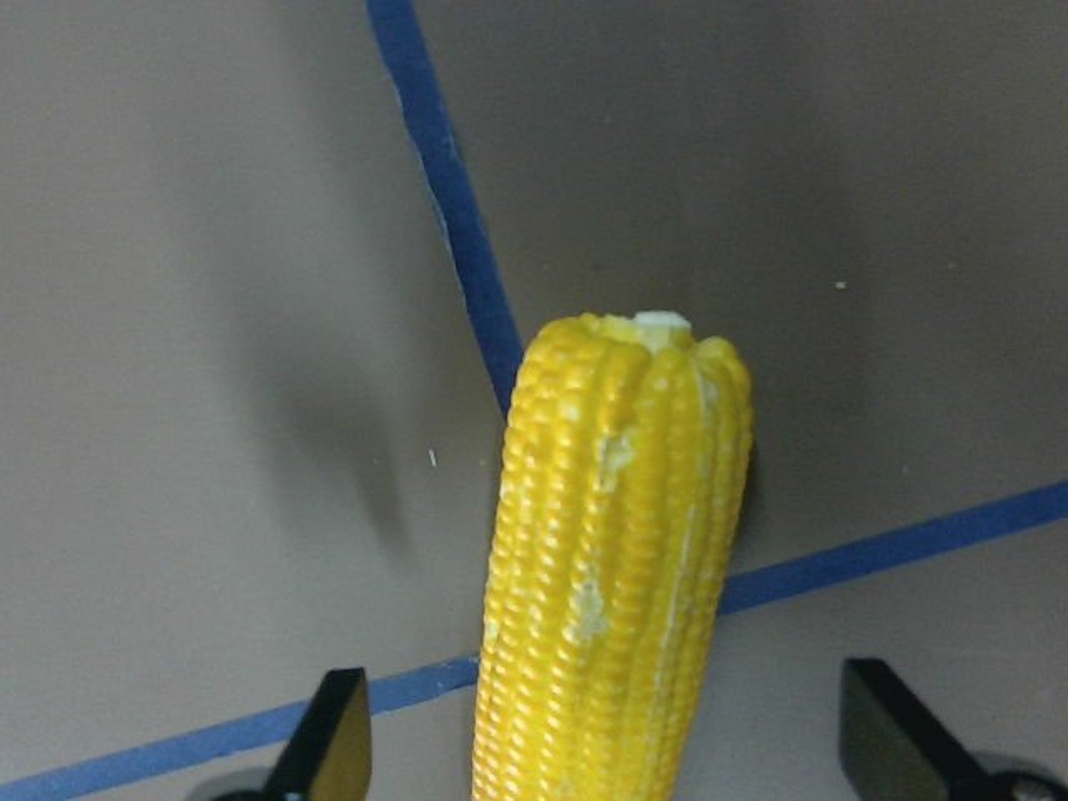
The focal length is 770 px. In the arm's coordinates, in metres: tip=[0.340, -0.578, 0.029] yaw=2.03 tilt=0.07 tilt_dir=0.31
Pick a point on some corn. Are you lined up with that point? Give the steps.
Corn: pixel (611, 569)
Going straight down, the gripper lands at: (598, 681)
Offset right in the picture ≈ 0.002 m
Offset up in the picture ≈ 0.027 m
Picture right, in the arm's axes = (cos(yaw), sin(yaw)) = (cos(2.03), sin(2.03)) = (-0.443, 0.896)
Picture up, in the arm's axes = (-sin(yaw), cos(yaw)) = (-0.896, -0.443)
Move = offset right × picture right + offset up × picture up = 0.002 × (-0.443, 0.896) + 0.027 × (-0.896, -0.443) = (-0.025, -0.010) m
Goal = tip + move = (0.340, -0.578) + (-0.025, -0.010) = (0.315, -0.588) m
Distance to move = √((-0.025)² + (-0.010)²) = 0.027 m
Lined up (within 0.02 m)? 0.027 ≥ 0.02, so no
